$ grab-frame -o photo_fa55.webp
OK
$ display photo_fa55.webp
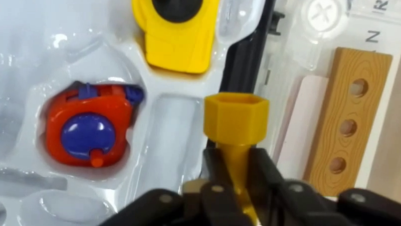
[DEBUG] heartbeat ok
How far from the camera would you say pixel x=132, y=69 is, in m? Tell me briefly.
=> Approximately 0.221m.
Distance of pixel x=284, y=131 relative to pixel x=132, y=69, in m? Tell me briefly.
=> Just about 0.122m.
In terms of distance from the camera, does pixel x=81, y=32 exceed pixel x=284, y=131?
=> No.
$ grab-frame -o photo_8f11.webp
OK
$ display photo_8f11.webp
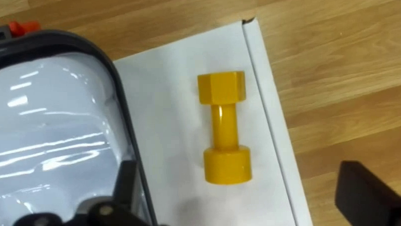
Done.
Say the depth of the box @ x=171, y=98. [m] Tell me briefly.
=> About 0.229m from the camera.
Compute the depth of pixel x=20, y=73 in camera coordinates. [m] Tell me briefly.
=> 0.171m.
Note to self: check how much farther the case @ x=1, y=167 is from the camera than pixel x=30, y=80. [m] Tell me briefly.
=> Roughly 0.033m farther from the camera.
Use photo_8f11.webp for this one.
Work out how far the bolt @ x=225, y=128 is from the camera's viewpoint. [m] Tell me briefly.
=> Approximately 0.220m.
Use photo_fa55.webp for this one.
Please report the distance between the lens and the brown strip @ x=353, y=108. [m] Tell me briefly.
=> About 0.274m.
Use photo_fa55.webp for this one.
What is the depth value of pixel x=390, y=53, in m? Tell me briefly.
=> Roughly 0.277m.
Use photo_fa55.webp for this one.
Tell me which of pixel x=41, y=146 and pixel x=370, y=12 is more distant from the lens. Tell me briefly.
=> That would be pixel x=370, y=12.
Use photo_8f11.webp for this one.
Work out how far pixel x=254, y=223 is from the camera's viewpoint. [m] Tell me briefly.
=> Looks like 0.250m.
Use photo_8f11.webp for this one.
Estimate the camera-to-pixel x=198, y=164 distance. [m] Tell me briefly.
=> About 0.238m from the camera.
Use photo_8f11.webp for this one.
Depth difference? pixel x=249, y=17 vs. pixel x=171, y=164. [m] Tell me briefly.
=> Around 0.108m deeper.
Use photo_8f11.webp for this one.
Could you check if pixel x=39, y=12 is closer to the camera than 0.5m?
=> Yes.
